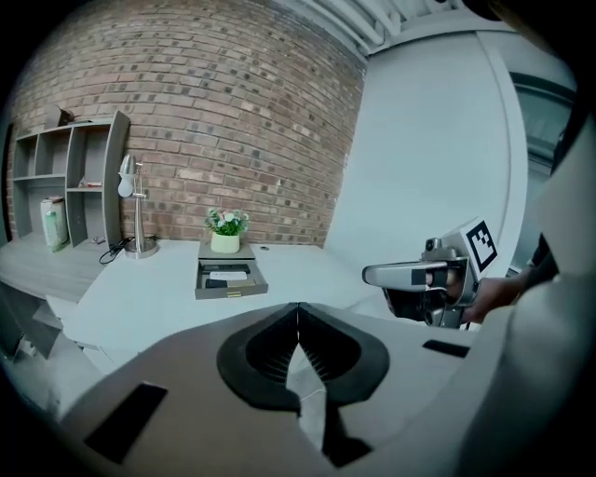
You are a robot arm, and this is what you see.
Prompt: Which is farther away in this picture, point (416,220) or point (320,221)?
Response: point (320,221)

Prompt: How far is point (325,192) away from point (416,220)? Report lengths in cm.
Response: 64.0 cm

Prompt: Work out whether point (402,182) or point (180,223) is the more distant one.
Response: point (402,182)

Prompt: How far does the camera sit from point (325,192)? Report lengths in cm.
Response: 102.4 cm

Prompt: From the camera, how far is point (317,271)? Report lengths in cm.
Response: 73.0 cm

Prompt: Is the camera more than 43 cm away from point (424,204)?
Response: yes

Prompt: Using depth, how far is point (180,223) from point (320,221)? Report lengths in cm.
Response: 93.4 cm

